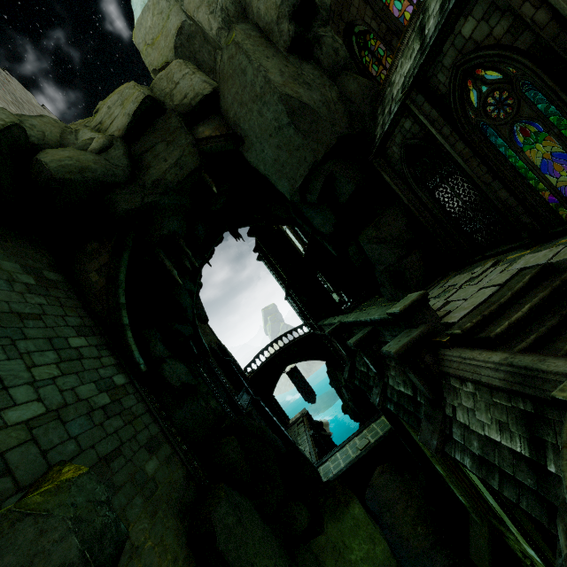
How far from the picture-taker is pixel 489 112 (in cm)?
711

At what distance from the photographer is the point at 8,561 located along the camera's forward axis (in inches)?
147

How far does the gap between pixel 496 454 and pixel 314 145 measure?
36.7 ft

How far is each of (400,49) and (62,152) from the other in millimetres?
12464

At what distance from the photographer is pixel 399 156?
10.6 metres

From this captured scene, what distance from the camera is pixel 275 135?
1205 cm

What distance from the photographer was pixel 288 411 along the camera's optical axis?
7269cm

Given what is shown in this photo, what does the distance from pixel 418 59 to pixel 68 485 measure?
12426mm

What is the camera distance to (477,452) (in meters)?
5.58

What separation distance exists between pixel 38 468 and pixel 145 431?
13.4 ft

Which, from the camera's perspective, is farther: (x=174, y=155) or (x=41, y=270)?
(x=174, y=155)

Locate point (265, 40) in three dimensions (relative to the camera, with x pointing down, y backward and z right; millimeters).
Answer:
(-9898, -11539, -739)

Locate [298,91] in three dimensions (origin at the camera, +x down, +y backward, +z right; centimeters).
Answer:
(-751, -1110, 57)

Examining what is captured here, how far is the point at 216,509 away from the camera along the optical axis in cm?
911

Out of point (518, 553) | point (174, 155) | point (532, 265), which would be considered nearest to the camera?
point (532, 265)

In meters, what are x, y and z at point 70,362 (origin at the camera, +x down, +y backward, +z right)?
(2.48, -8.88, -6.67)

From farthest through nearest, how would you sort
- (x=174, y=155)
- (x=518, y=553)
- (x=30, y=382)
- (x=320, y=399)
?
(x=320, y=399) → (x=174, y=155) → (x=518, y=553) → (x=30, y=382)

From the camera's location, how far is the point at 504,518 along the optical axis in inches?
271

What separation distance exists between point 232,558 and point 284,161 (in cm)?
1430

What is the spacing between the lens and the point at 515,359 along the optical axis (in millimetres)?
4777

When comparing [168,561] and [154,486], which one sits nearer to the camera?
[168,561]

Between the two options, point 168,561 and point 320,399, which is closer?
point 168,561

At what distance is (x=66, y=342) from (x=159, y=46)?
585 inches
